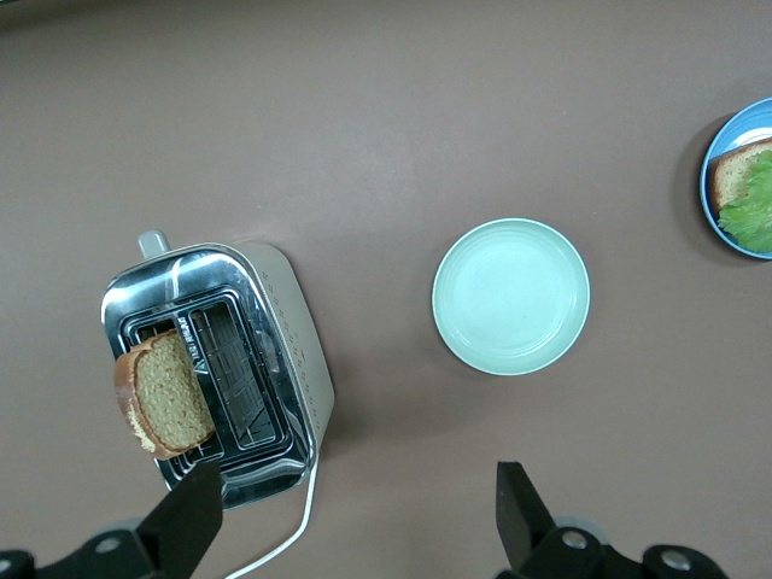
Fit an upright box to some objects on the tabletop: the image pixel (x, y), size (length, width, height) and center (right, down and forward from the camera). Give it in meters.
- mint green plate: [512, 296], [0.195, 0.193, 0.015], [0.160, 0.010, 0.597] m

